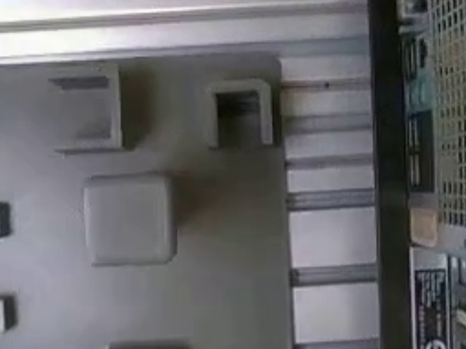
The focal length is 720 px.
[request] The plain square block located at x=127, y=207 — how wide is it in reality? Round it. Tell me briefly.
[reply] Probably around 3 cm.
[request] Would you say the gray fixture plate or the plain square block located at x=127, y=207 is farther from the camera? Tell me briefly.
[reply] My answer is the gray fixture plate.
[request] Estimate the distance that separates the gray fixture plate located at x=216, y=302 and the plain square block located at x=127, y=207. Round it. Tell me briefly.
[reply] It comes to 15 cm.
